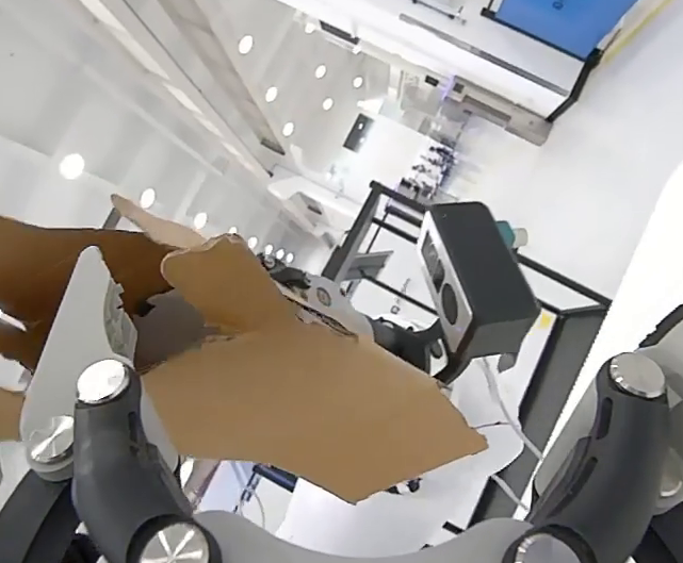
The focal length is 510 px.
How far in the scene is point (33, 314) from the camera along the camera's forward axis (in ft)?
0.59

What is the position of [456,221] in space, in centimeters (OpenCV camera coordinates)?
(4.8, -2.7, 22.9)

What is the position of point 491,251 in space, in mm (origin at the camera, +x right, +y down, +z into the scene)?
(62, -13, 220)

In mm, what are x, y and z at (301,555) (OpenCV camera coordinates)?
(-6, 33, 67)

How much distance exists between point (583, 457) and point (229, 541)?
0.05 meters

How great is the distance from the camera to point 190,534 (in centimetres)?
6.7

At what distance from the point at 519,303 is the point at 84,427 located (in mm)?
162

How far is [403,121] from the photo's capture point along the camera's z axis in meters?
5.70

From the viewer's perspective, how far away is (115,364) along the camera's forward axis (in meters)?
0.10

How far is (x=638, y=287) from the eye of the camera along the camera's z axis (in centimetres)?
57.7

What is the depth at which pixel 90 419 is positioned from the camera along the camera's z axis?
0.09 metres

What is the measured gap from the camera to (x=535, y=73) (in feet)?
12.82

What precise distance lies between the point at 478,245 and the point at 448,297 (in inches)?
1.05

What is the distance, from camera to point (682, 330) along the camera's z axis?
9.0cm

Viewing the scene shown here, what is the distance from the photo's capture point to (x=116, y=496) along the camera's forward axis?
0.08m
